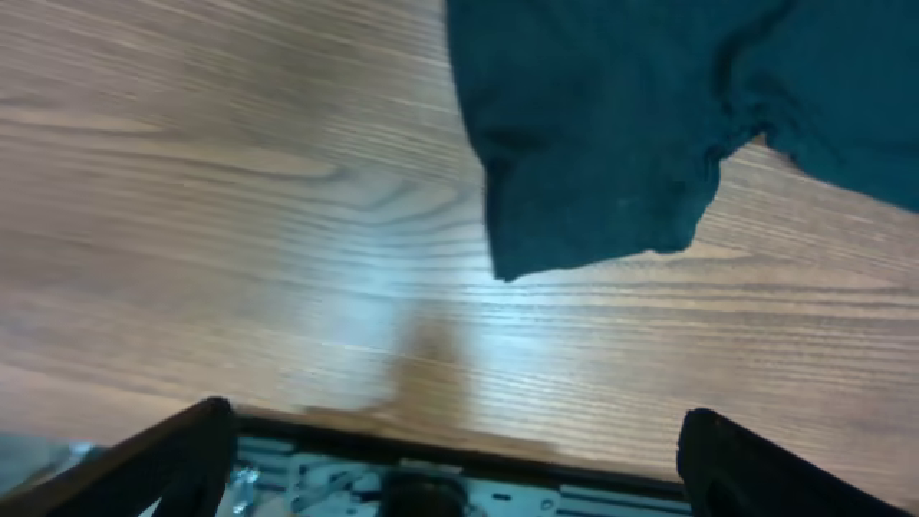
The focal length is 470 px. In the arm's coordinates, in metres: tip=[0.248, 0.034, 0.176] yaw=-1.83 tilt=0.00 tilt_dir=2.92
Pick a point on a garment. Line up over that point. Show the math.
Garment: pixel (618, 91)
Where the gripper would land: (460, 173)
Error right in the image ≈ 0.081 m
Error up in the image ≈ 0.045 m
Image right, in the arm's axes = (cos(yaw), sin(yaw)) = (cos(-1.83), sin(-1.83)) = (-0.256, -0.967)
Image up, in the arm's axes = (-sin(yaw), cos(yaw)) = (0.967, -0.256)
Move = error right × image right + error up × image up = 0.081 × (-0.256, -0.967) + 0.045 × (0.967, -0.256) = (0.023, -0.090) m
Target = tip + move = (0.248, 0.034) + (0.023, -0.090) = (0.271, -0.056) m
Distance to move = √(0.023² + (-0.090)²) = 0.093 m
Already lined up (within 0.02 m)? 0.093 ≥ 0.02, so no
